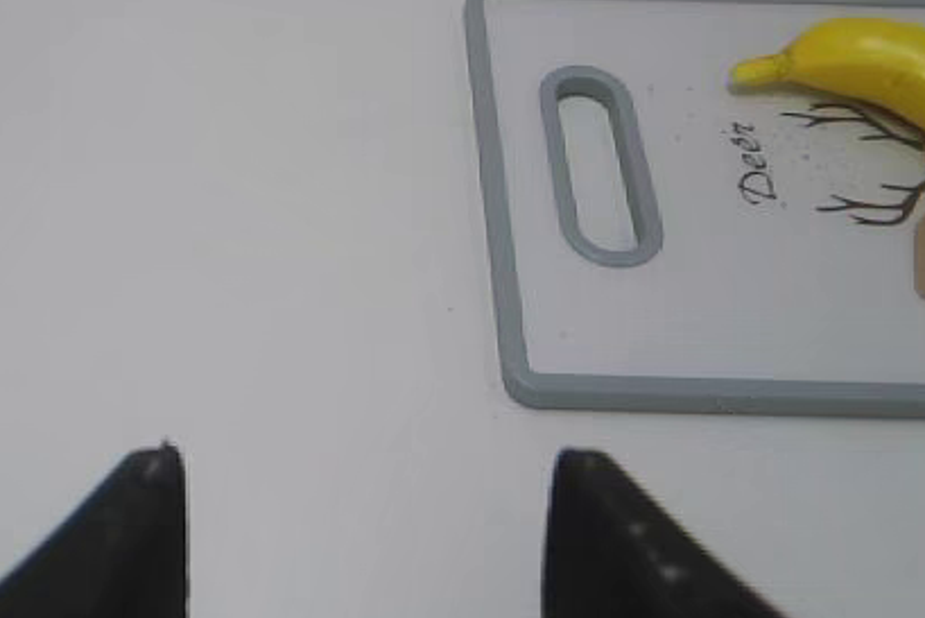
Sideways adjustment for the banana?
Answer: 228 mm right
how much further forward from fingertips to the banana
Answer: Approx. 357 mm
